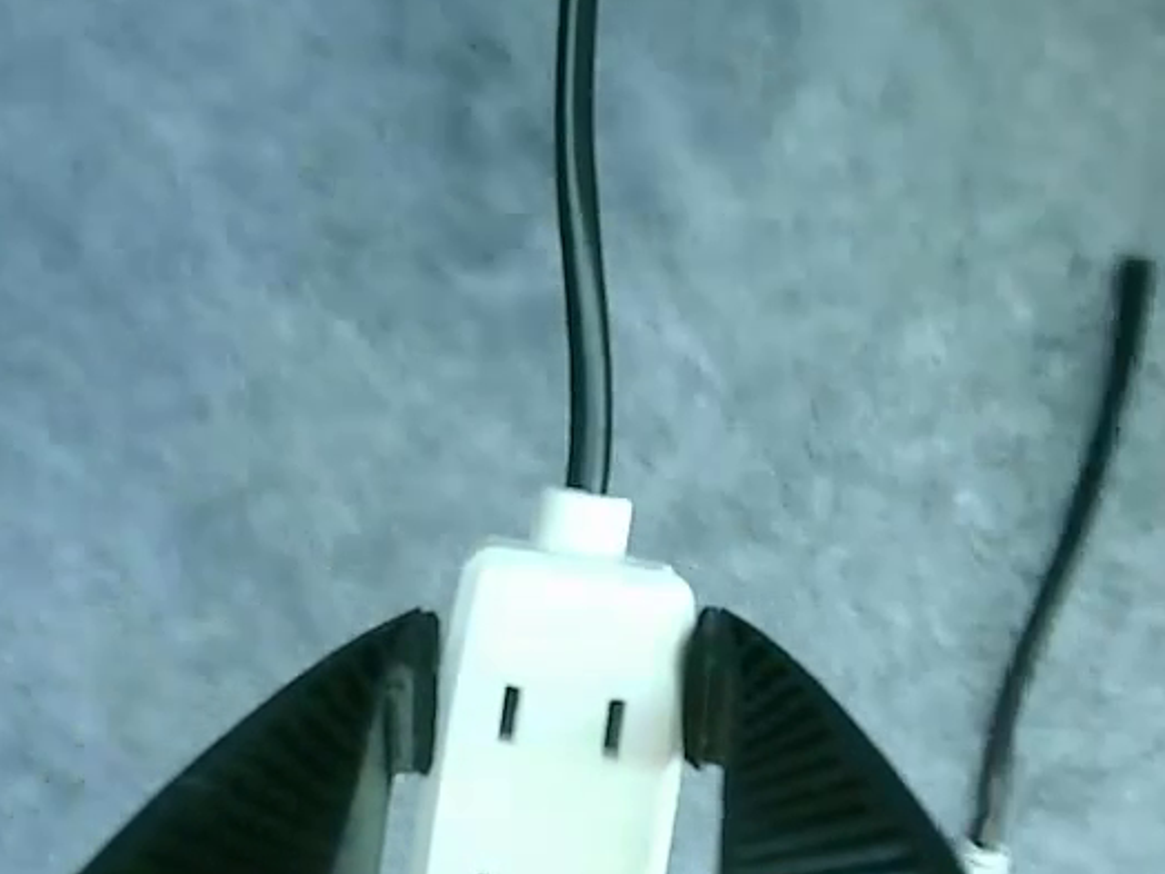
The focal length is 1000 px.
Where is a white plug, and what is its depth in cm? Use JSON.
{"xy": [559, 763], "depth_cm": 12.0}
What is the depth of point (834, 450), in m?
0.184
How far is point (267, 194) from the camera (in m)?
0.165
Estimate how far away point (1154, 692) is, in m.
0.207
